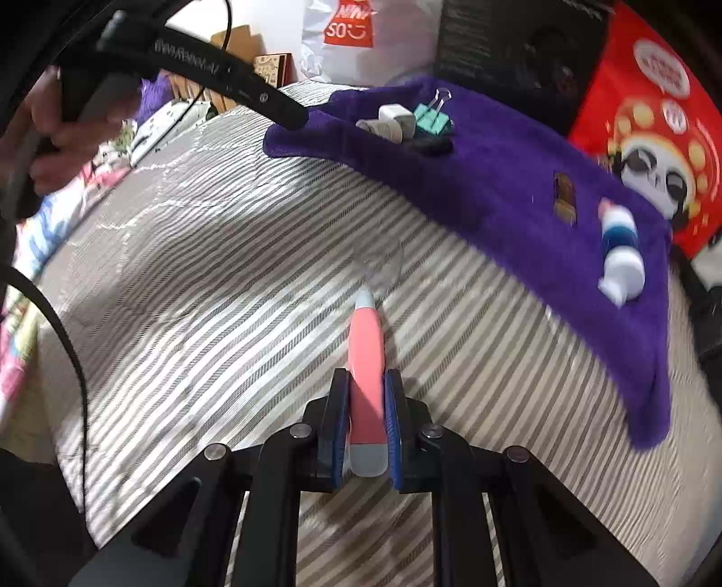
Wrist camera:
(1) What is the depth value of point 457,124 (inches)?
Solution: 10.0 in
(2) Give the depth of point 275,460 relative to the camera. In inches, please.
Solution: 2.5 in
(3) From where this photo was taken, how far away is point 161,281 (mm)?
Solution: 152 mm
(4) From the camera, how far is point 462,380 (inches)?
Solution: 5.0 in
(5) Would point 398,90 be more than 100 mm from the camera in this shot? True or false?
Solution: true
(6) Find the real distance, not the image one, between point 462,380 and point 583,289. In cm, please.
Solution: 8.3 cm
